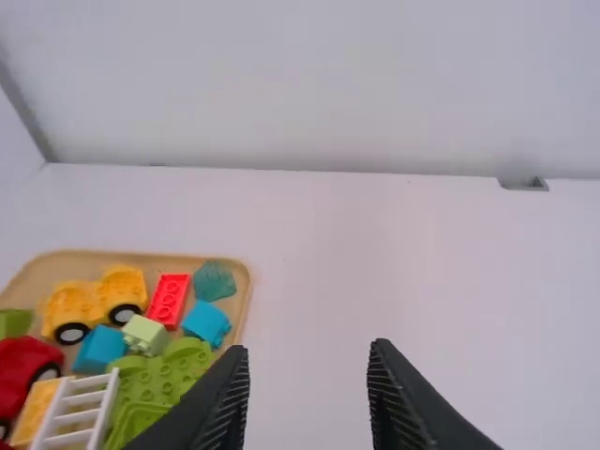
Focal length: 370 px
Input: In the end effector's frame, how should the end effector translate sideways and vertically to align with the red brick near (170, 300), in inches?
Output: The gripper should go 5.6 in to the left and 6.2 in down.
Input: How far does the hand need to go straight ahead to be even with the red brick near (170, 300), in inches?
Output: 9.1 in from the fingertips.
